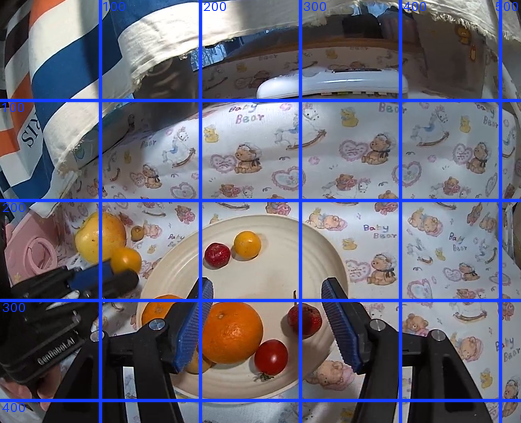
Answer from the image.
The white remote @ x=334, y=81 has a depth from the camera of 0.153 m.
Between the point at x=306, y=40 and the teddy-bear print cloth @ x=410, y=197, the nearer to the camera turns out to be the teddy-bear print cloth @ x=410, y=197.
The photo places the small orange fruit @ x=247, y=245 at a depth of 0.216 m.
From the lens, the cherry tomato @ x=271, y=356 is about 0.121 m away.
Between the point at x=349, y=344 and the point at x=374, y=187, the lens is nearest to the point at x=349, y=344.
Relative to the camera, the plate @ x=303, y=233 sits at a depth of 0.216 m.
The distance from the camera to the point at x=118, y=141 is 0.333 m.
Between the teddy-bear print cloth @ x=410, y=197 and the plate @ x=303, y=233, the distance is 0.136 m.
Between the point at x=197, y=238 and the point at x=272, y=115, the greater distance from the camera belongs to the point at x=197, y=238.
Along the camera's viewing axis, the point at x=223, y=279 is 0.212 m out.
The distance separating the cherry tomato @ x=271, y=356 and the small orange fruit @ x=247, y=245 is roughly 0.115 m.
